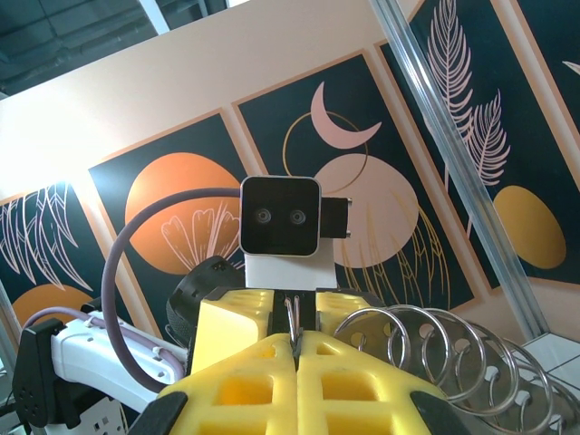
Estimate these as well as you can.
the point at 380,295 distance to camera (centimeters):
79
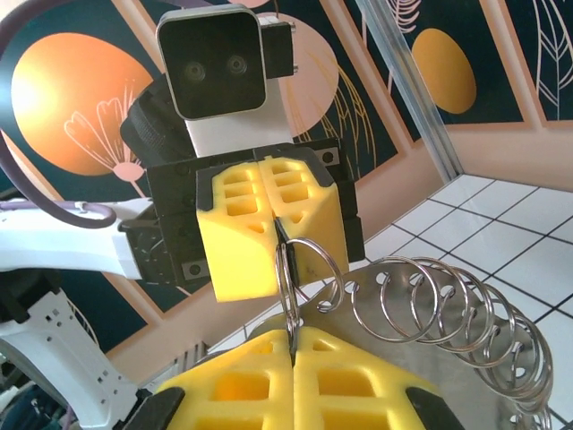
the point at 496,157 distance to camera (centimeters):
70
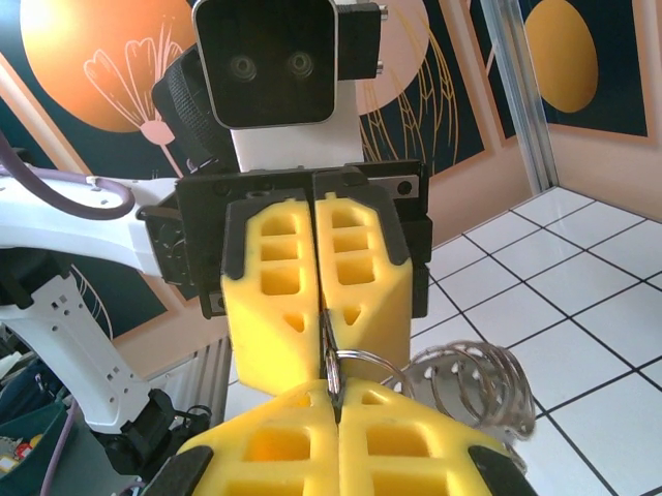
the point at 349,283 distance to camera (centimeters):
12
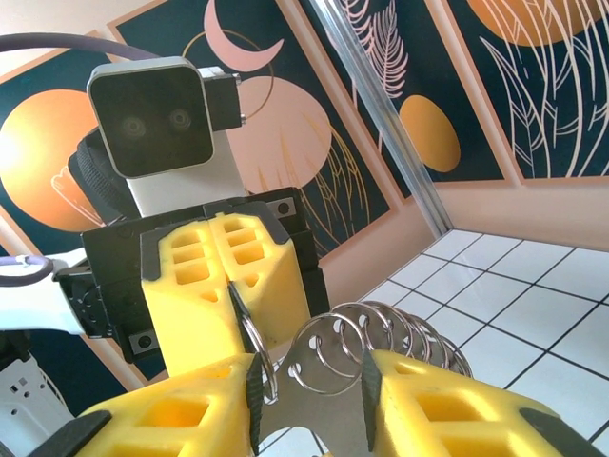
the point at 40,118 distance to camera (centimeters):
67
